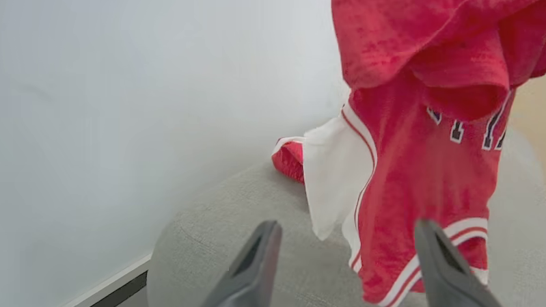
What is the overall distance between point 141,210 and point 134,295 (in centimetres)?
20.3

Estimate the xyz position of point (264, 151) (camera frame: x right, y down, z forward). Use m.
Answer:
(-0.022, -0.005, 1.028)

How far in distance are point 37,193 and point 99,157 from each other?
0.104 m

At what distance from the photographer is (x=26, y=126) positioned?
521 millimetres

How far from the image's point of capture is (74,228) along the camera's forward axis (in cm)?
61.4

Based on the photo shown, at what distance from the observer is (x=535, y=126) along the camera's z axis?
1.340m

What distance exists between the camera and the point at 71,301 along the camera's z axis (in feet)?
2.102

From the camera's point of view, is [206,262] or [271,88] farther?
[271,88]

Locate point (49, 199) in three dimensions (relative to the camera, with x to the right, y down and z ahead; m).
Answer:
(-0.340, 0.074, 0.570)

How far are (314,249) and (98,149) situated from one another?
0.414 m

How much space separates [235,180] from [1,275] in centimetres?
36.8

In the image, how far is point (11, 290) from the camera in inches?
21.79

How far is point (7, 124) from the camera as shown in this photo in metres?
0.503

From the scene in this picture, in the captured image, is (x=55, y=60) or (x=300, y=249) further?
(x=55, y=60)

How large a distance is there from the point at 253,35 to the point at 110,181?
17.80 inches

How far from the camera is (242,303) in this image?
0.076 metres

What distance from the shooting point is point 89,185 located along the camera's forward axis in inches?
24.24

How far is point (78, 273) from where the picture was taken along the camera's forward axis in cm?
63.9

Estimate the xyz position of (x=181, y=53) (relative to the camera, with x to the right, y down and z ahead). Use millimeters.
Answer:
(-166, -183, 696)

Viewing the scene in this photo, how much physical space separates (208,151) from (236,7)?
0.318 meters

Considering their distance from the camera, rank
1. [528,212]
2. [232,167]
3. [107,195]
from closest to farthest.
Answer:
1. [528,212]
2. [107,195]
3. [232,167]

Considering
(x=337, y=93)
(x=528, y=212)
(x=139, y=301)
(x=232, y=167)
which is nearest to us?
(x=528, y=212)

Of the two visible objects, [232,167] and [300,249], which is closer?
[300,249]
